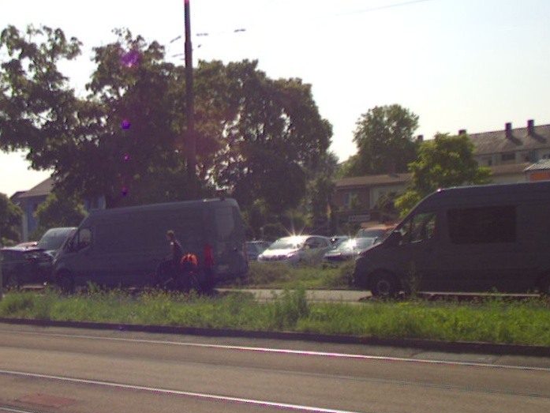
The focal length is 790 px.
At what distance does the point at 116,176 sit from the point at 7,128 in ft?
13.1

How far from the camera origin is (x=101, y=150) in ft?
85.5

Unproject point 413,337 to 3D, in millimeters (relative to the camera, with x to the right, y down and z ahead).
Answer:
(1750, 1669, 10729)

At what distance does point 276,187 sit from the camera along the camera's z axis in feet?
165

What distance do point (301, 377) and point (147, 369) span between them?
1716 millimetres

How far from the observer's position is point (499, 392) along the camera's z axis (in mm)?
7463

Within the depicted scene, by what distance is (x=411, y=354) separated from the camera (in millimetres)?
10122

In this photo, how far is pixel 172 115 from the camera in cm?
2710

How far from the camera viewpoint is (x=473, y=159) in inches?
1854

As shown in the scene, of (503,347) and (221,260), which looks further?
(221,260)

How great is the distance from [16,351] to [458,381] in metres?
5.58

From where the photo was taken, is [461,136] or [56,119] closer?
[56,119]

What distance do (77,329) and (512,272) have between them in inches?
383

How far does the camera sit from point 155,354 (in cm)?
989

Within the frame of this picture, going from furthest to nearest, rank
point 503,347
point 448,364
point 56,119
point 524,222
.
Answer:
point 56,119 → point 524,222 → point 503,347 → point 448,364

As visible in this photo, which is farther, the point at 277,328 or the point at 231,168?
the point at 231,168

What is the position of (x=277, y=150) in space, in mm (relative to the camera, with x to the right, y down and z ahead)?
(-35, -3451, 51505)

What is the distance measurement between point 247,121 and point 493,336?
4130 cm

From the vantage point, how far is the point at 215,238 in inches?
864

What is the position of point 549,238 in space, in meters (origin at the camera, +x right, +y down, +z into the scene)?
(5.52, 0.69, 17.75)

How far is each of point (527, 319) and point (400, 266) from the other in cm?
863

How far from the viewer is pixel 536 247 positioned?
58.6 feet

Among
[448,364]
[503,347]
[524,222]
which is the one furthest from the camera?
[524,222]
